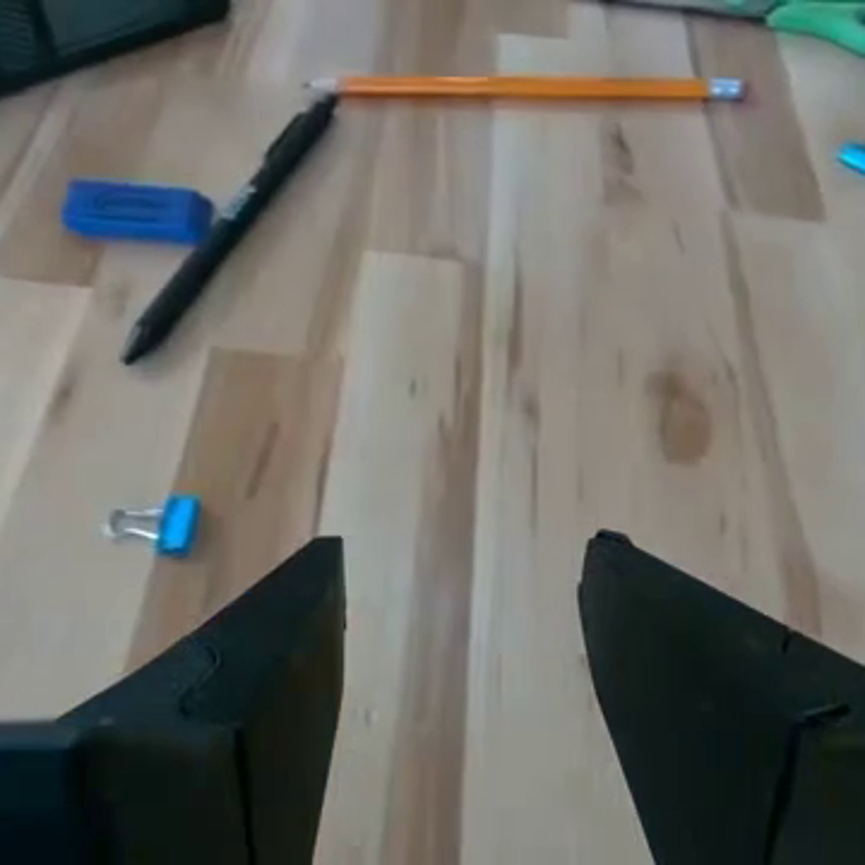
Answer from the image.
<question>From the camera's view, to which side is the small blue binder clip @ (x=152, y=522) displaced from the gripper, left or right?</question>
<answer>Left.</answer>
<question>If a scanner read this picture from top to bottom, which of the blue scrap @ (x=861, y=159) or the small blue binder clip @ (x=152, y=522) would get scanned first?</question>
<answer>The blue scrap.</answer>
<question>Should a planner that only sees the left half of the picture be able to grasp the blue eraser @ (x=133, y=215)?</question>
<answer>Yes.</answer>
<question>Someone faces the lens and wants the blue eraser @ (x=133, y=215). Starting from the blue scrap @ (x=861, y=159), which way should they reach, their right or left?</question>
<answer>Right.</answer>
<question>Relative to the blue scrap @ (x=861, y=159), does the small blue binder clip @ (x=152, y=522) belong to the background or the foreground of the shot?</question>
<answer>The foreground.</answer>
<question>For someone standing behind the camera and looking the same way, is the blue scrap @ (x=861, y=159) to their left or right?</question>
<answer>Right.</answer>
